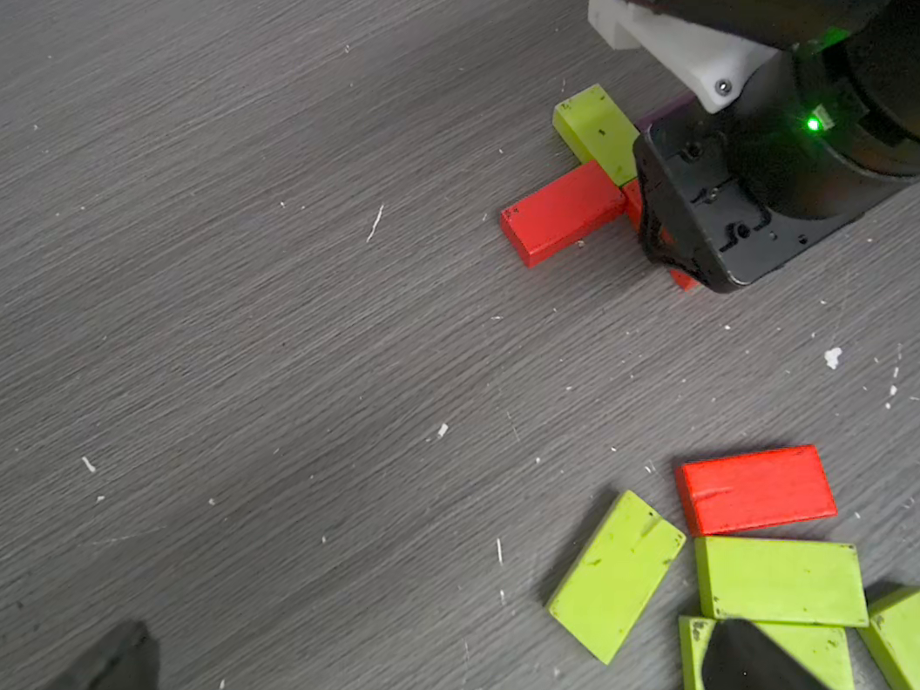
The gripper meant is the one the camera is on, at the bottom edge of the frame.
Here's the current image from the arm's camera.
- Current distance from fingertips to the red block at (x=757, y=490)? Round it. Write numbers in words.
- Twenty-one centimetres.
